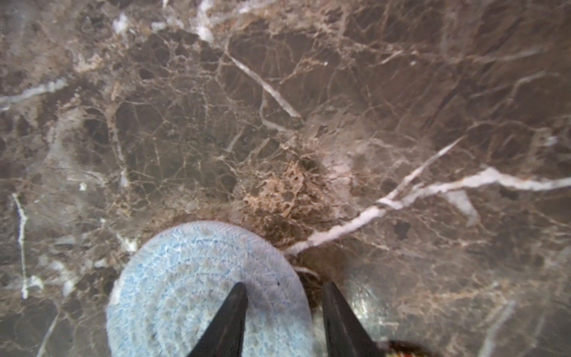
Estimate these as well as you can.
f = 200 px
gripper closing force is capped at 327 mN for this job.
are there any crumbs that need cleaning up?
yes, there's a scattered patch of brown crumbs.
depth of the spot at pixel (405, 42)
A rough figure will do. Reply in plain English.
Close to 93 mm.
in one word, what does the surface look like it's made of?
marble
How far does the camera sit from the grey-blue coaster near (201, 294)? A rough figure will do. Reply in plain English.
Looks like 98 mm.
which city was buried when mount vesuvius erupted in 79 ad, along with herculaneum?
pompeii was buried in that eruption.
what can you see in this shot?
there's a round pale woven mat, a patch of brown crumbs, black gripper tips and a bit of something colourful at the bottom edge, all on a veined brown surface.
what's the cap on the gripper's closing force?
327 mN
